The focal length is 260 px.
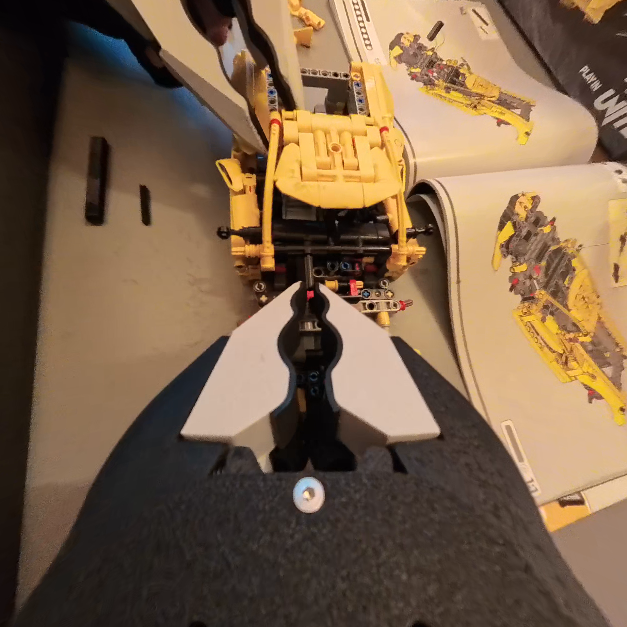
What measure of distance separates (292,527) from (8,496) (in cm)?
18.1

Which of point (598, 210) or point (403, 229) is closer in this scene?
point (403, 229)

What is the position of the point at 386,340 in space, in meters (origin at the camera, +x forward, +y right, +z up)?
(0.094, 0.026, -0.010)

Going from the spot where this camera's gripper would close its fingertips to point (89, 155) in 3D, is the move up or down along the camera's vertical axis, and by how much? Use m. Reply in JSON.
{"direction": "up", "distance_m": 0.099}

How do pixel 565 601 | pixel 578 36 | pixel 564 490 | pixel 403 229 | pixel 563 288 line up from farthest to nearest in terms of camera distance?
pixel 578 36, pixel 563 288, pixel 564 490, pixel 403 229, pixel 565 601

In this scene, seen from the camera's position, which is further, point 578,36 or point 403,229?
point 578,36

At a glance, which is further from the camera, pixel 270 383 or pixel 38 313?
pixel 38 313

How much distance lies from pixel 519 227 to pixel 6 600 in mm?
366

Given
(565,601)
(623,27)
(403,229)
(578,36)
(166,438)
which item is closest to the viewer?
(565,601)

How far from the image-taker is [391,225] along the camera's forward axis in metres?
0.167

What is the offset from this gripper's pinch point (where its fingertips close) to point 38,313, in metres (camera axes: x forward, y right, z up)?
(0.011, -0.169, -0.015)

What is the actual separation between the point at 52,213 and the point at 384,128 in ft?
0.746

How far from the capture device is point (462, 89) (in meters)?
0.261

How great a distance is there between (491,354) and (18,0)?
44.3cm

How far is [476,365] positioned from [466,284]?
60mm

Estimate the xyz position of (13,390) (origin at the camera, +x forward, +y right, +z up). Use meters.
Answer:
(0.143, -0.163, -0.042)

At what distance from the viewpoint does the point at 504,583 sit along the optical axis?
4.0 cm

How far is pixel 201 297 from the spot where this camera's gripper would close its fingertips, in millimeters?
81

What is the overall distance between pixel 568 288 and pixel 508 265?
63mm

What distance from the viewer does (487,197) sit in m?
0.192

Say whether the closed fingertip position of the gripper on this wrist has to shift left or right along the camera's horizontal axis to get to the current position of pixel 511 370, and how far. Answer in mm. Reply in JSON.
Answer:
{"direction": "right", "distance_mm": 148}

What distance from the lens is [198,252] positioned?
0.621 ft

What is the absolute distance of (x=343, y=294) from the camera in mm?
164

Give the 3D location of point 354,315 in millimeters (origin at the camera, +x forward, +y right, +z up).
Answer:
(107, 17, -1)

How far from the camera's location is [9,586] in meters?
0.126

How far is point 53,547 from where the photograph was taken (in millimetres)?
134

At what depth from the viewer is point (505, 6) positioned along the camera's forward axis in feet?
1.074
